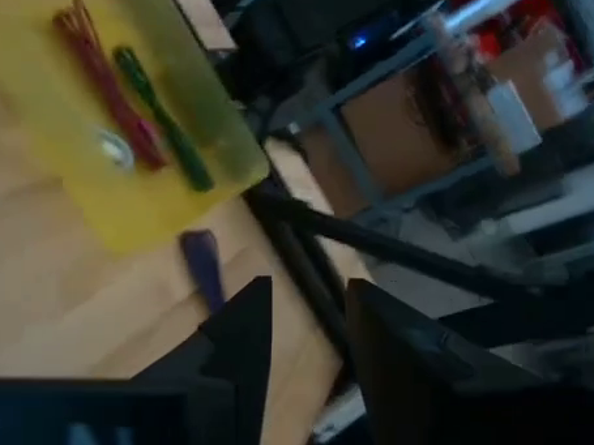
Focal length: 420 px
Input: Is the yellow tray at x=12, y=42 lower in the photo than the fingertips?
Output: no
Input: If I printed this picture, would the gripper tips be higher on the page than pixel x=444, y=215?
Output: no
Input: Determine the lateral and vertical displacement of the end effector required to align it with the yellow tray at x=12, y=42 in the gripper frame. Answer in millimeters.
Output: 204 mm left and 78 mm up
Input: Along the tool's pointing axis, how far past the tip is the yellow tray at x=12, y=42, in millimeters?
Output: 239 mm
